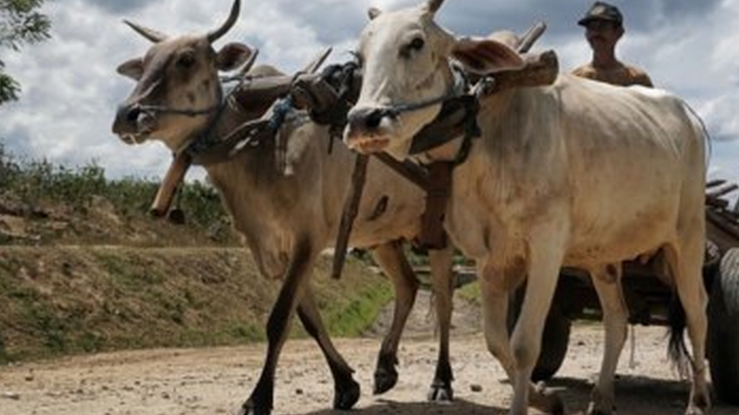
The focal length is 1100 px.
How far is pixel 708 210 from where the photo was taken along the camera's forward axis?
10.3 m

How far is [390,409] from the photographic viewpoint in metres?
8.63

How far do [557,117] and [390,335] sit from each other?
3.32 m

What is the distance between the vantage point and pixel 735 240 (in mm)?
10529

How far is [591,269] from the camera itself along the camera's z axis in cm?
803

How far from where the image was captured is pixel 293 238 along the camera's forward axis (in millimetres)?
8048

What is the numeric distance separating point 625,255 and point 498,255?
4.59 ft

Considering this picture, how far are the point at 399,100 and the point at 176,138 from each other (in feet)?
8.46

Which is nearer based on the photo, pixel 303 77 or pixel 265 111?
pixel 303 77

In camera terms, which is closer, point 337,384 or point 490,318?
point 490,318

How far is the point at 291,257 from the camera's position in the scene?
8020 mm

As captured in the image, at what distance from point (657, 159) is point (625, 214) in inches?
21.7

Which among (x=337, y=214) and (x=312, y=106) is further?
(x=337, y=214)

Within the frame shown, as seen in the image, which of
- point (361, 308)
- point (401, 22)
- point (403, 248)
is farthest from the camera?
point (361, 308)

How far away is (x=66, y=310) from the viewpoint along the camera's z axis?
17.6 metres

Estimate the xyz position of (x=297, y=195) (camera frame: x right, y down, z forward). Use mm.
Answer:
(-524, -85, 8002)

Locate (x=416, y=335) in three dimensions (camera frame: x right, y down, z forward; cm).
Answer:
(76, 213, 1862)

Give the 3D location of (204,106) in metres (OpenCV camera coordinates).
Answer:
(-1.20, -0.73, 7.95)

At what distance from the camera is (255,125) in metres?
7.92

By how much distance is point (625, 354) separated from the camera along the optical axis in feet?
46.3

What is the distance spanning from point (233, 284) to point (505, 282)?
55.3 feet

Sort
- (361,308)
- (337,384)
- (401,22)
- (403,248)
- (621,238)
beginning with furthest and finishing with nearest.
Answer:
1. (361,308)
2. (403,248)
3. (337,384)
4. (621,238)
5. (401,22)

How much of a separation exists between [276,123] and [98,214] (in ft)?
74.7
